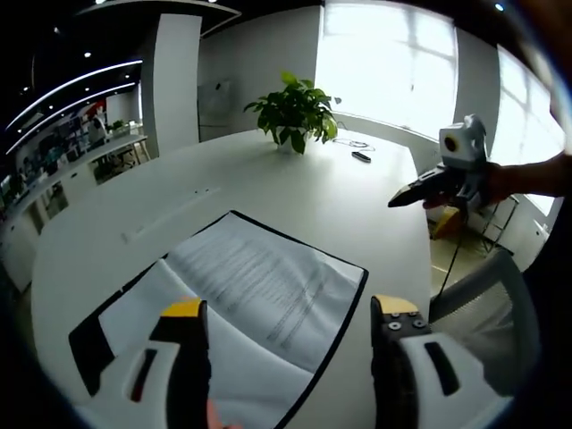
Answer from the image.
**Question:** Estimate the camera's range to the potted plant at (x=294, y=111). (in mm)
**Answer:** 669 millimeters.

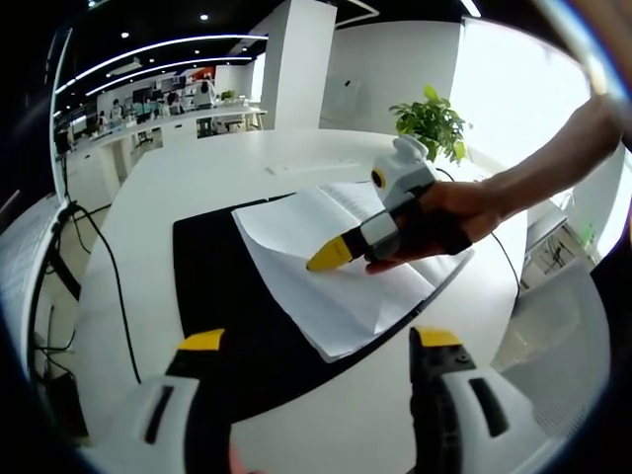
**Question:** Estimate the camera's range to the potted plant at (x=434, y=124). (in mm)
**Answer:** 691 millimeters.

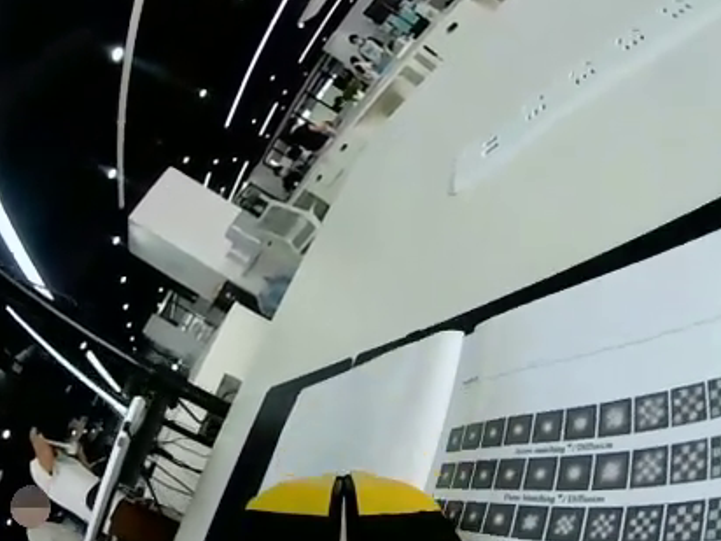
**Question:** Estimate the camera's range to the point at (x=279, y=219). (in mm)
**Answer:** 3277 millimeters.

